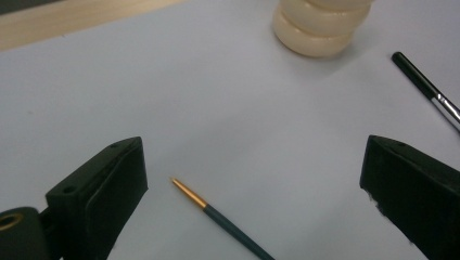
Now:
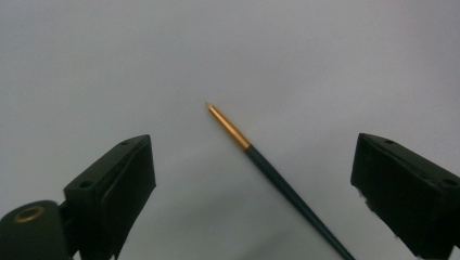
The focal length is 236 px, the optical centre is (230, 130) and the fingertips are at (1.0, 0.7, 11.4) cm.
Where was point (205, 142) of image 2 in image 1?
[171, 208]
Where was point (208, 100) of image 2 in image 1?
[172, 175]
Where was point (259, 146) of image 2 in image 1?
[215, 204]
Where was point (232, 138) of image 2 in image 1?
[192, 201]
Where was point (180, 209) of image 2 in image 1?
out of view
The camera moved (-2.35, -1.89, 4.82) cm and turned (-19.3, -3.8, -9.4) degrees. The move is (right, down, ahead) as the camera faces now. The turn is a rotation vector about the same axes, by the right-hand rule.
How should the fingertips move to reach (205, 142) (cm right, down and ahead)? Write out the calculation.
Same point in image 1: (171, 208)
Lens distortion: small
With the camera's turn undone = (171, 208) rotated by (19.3, 3.8, 9.4) degrees = (185, 117)
Parallax in y = 117 - 142 = -25 px
Pixels from centre = 117 - 130 = -13 px
Depth = (focal length · move down - pixels from centre · move ahead) / parallax = (236 · (-1.89) - (-13) · 4.82) / (-25) = (-446.04 - (-62.66)) / (-25) = -383.38 / (-25) = 15.3 cm
Right of the camera = (x - centre x) · depth / focal length = (205 - 230) · 15.3 / 236 = -1.6 cm
Down from the camera = (y - centre y) · depth / focal length = (142 - 130) · 15.3 / 236 = 0.8 cm
Offset = (right, down, depth) - fingertips = (-1.6, 0.8, 15.3) - (1.0, 0.7, 11.4) = (-2.6, 0.1, 3.9) cm
Is that point where the fingertips would close? no
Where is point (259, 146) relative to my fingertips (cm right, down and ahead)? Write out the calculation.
Same point in image 1: (215, 204)
Lens distortion: small
With the camera's turn undone = (215, 204) rotated by (19.3, 3.8, 9.4) degrees = (226, 120)
Parallax in x = 226 - 259 = -33 px
Pixels from centre = 226 - 230 = -4 px
Depth = (focal length · move right - pixels from centre · move ahead) / parallax = (236 · (-2.35) - (-4) · 4.82) / (-33) = (-554.6 - (-19.28)) / (-33) = -535.32 / (-33) = 16.2 cm
Right of the camera = (x - centre x) · depth / focal length = (259 - 230) · 16.2 / 236 = 2.0 cm
Down from the camera = (y - centre y) · depth / focal length = (146 - 130) · 16.2 / 236 = 1.1 cm
Offset = (right, down, depth) - fingertips = (2.0, 1.1, 16.2) - (1.0, 0.7, 11.4) = (1.0, 0.4, 4.8) cm
Is that point where the fingertips would close? no
